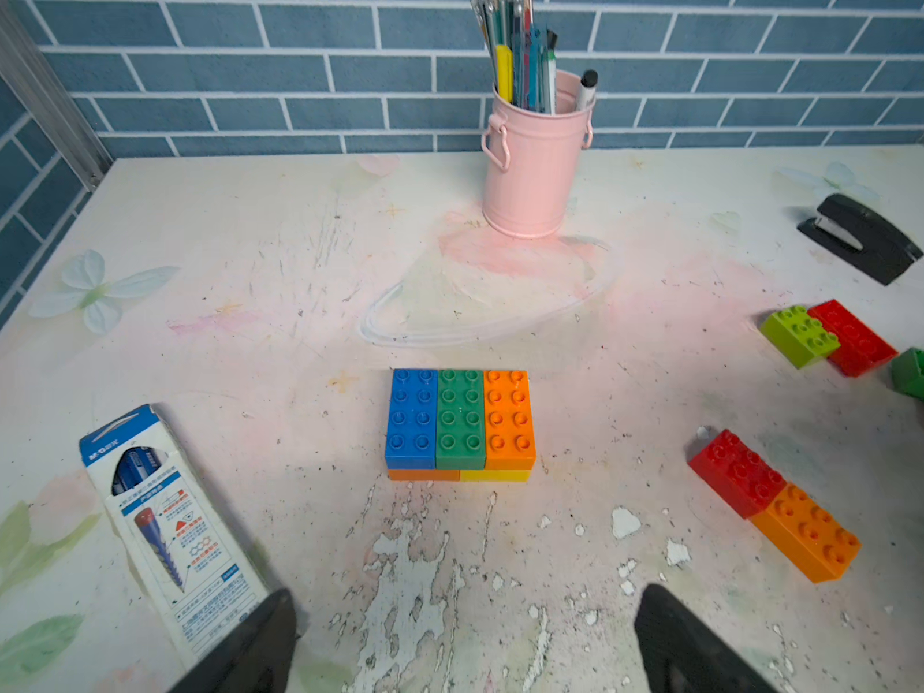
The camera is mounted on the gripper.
the blue-and-white marker box near (171, 527) observed depth = 0.237 meters
left/right shift for the blue-and-white marker box near (171, 527) = 0.180 meters to the left
